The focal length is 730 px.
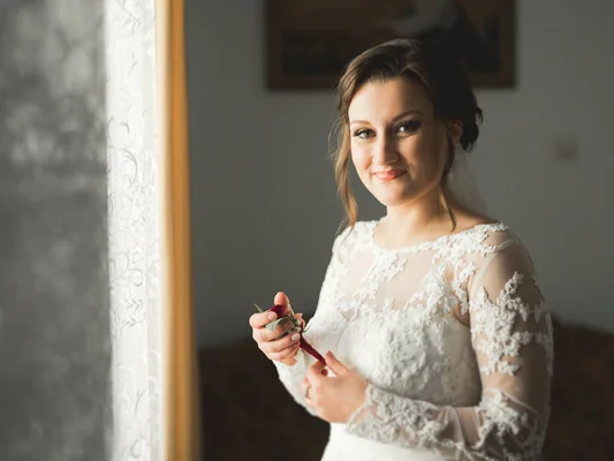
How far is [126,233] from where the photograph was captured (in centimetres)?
157

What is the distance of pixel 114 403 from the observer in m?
1.58

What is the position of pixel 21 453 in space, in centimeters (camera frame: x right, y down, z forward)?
(-55, 43, 141)

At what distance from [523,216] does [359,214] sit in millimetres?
709

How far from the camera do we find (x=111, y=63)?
1524 mm

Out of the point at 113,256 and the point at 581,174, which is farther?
the point at 581,174

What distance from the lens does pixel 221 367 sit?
2737 millimetres

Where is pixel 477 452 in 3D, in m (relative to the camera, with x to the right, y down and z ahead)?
(0.29, 0.38, 1.23)

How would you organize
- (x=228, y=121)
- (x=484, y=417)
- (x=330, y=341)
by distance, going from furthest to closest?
(x=228, y=121)
(x=330, y=341)
(x=484, y=417)

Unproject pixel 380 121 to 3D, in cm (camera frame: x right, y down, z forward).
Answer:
(14, -21, 142)

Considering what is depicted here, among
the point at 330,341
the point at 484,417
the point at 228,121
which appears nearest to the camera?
the point at 484,417

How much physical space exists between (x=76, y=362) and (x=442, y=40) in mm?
2113

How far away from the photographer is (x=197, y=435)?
1.84m

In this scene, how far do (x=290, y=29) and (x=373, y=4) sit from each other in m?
0.35

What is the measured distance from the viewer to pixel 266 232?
306cm

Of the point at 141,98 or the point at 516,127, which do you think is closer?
the point at 141,98

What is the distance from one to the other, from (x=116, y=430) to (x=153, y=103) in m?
0.72

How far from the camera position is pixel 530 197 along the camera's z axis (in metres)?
3.09

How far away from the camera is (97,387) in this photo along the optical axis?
5.04ft

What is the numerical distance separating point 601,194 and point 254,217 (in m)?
1.49

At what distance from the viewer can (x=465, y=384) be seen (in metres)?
1.36

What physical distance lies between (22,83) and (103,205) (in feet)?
0.95
